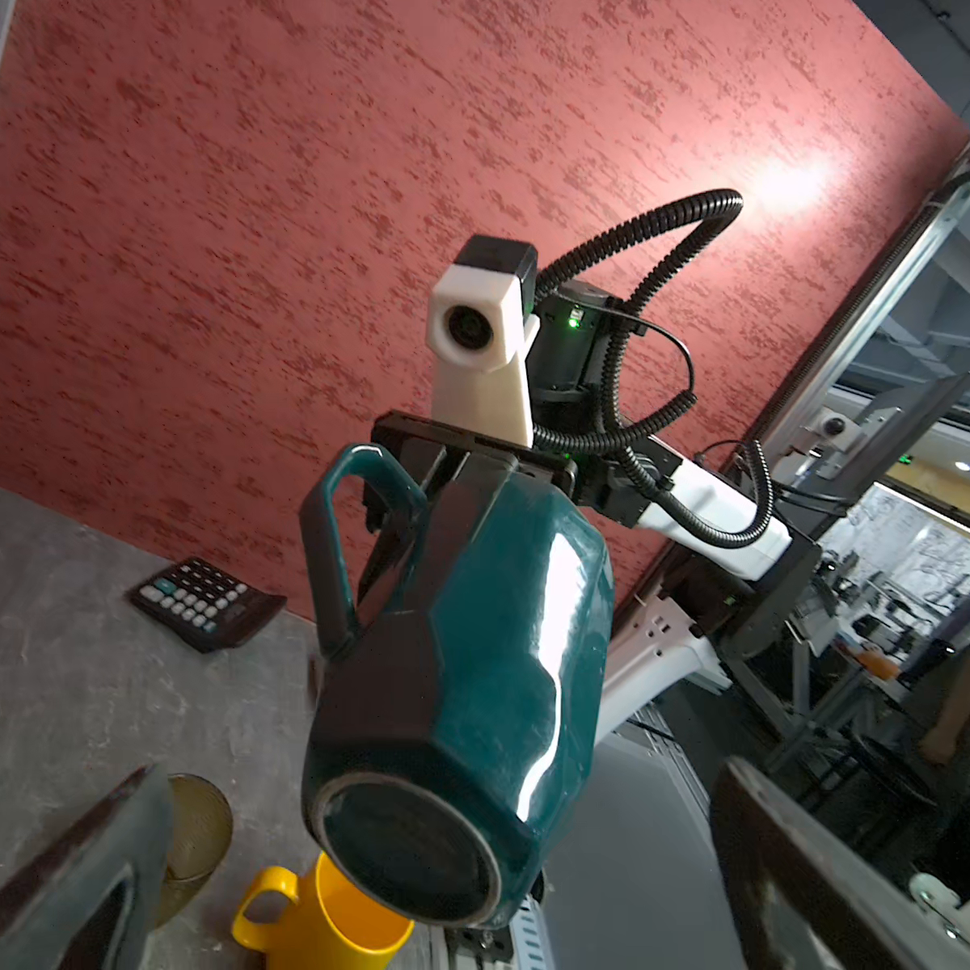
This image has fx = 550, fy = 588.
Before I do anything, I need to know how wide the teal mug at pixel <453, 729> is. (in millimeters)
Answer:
77 mm
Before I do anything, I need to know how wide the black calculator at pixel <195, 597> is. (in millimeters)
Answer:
141 mm
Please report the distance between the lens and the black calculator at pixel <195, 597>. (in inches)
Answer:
That's 25.5 in.
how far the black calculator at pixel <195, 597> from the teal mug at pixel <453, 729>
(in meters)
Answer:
Around 0.610 m, point to point.
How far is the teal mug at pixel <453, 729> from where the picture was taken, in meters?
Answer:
That's 0.118 m.
